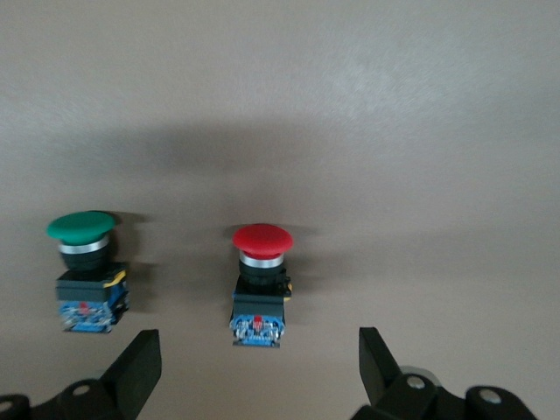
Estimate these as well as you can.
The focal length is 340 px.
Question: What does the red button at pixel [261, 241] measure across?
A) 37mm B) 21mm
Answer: A)

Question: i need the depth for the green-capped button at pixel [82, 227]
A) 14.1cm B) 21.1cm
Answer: B)

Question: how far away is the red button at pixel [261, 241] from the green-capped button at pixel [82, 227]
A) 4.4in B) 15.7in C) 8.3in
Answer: A)

